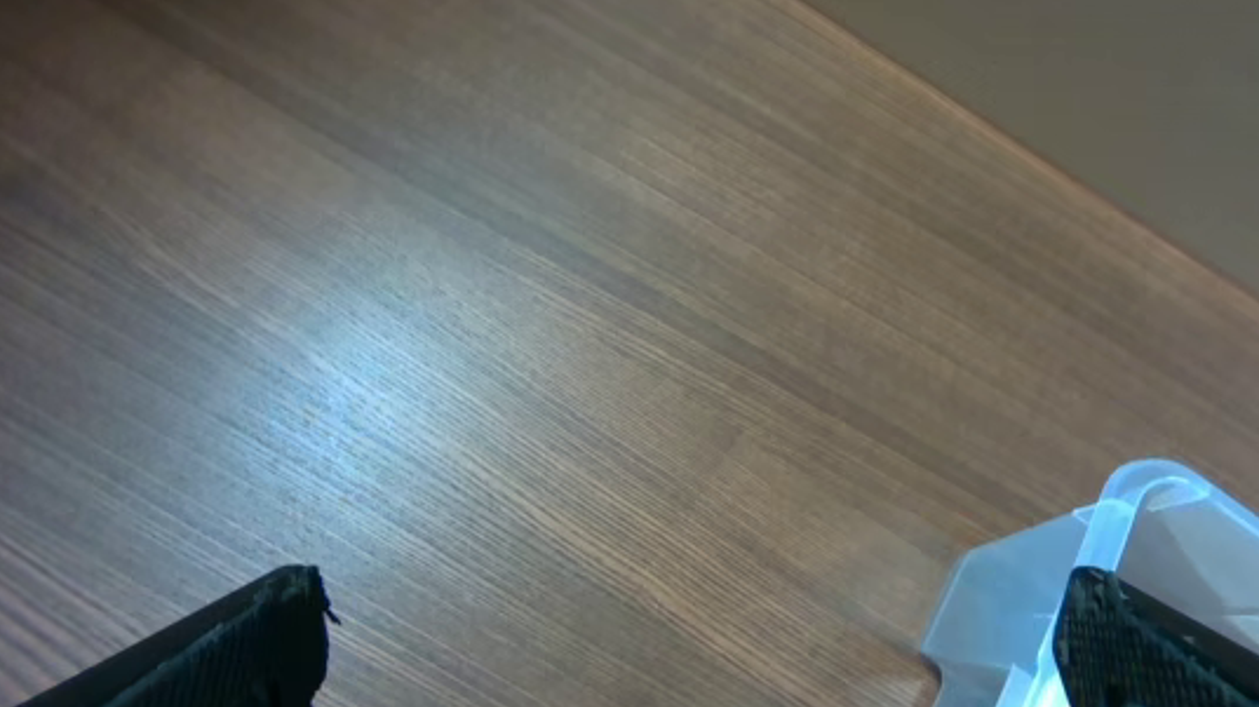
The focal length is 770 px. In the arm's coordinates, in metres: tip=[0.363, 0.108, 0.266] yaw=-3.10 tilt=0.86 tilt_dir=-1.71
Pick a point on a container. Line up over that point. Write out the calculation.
Container: at (1161, 532)
Spot straight below the gripper: (571, 630)
Error right in the picture ~ 0.229 m
Error up in the picture ~ 0.038 m
Picture right, in the arm's axes = (cos(yaw), sin(yaw)) = (cos(-3.10), sin(-3.10)) = (-0.999, -0.042)
Picture up, in the arm's axes = (-sin(yaw), cos(yaw)) = (0.042, -0.999)
Move = error right * picture right + error up * picture up = 0.229 * (-0.999, -0.042) + 0.038 * (0.042, -0.999) = (-0.227, -0.048) m
Goal = tip + move = (0.363, 0.108) + (-0.227, -0.048) = (0.136, 0.060) m
Length of the move = sqrt((-0.227)**2 + (-0.048)**2) = 0.232 m
Lined up to begin with (within 0.02 m)? 0.232 >= 0.02, so no
